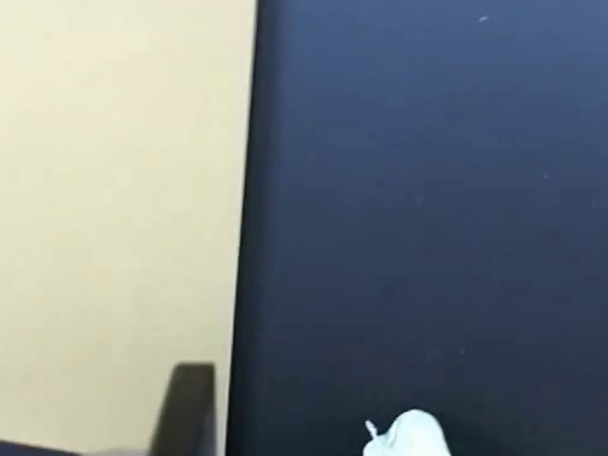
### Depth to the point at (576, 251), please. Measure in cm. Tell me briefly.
Along the camera's viewing axis, the point at (576, 251) is 47.1 centimetres out.

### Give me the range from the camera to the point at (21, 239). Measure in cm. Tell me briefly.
The estimated depth of the point at (21, 239) from the camera is 51.3 centimetres.

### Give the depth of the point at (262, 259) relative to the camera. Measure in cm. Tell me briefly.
From where the picture was taken, the point at (262, 259) is about 49.8 centimetres away.

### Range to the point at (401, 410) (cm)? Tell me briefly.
The camera is separated from the point at (401, 410) by 50.3 centimetres.

